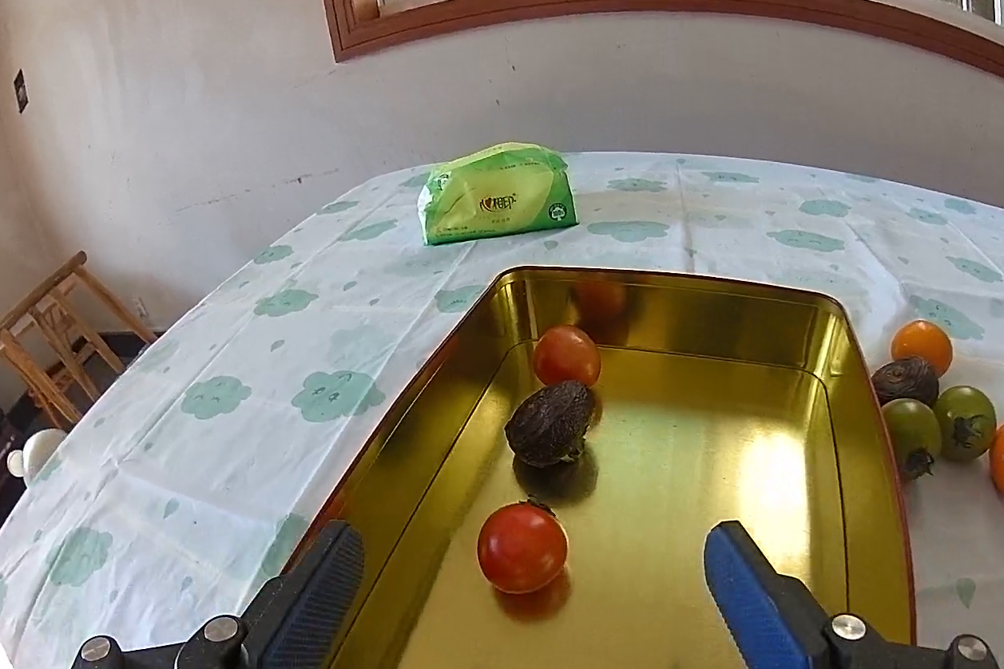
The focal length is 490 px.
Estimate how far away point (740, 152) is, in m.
0.728
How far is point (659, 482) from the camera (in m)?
0.199
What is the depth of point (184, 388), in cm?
30.3
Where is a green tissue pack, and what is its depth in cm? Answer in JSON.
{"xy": [512, 188], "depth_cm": 39.3}
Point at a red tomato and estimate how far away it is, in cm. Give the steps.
Position in the image: (521, 536)
Endpoints: (480, 568), (561, 527)
Size in the image = √((561 - 480)² + (568 - 527)²) = 91 px
True size ≈ 3.0 cm
Depth = focal length × true size / size in the image = 490 × 3.0 / 91 = 16.2 cm
